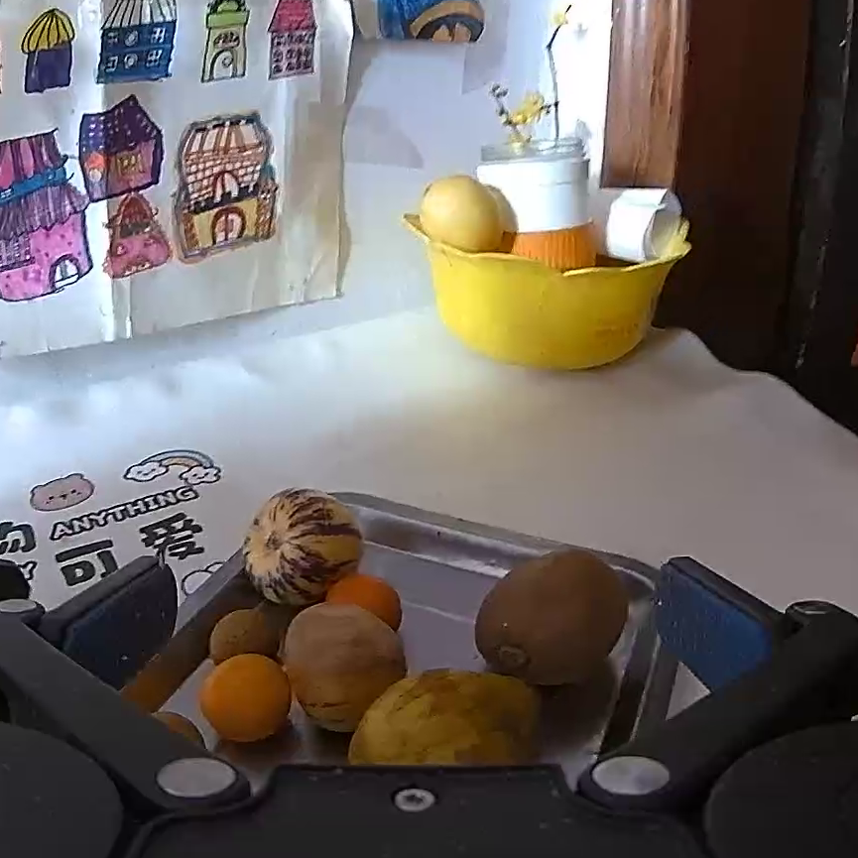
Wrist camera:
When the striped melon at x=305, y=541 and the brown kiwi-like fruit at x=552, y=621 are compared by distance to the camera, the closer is the brown kiwi-like fruit.
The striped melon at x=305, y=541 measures 5.2 centimetres across.
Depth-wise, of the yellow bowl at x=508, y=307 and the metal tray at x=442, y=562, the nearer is the metal tray.
